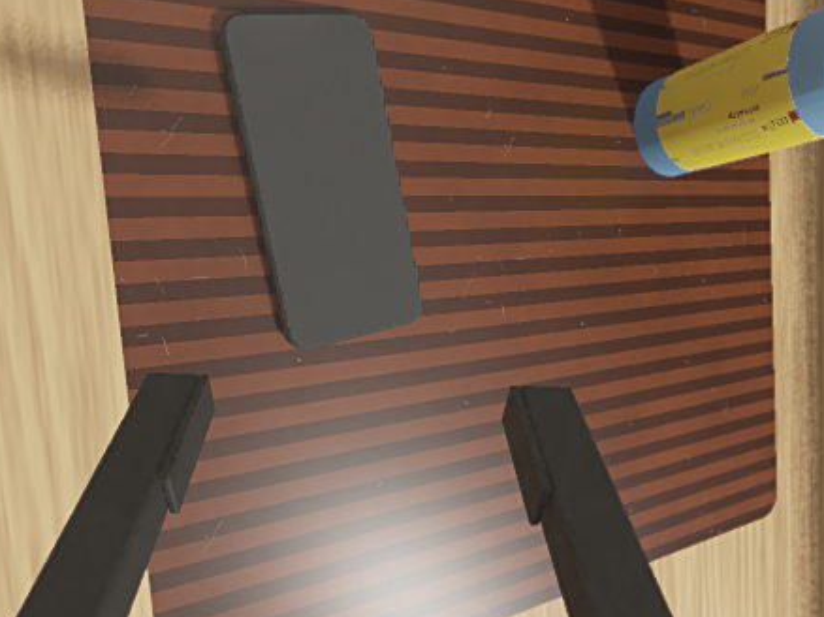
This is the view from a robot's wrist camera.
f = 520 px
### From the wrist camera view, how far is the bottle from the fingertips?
27.0 centimetres

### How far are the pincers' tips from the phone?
14.6 centimetres

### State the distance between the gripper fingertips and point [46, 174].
16.5 centimetres

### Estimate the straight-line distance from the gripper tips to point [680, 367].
30.9 centimetres

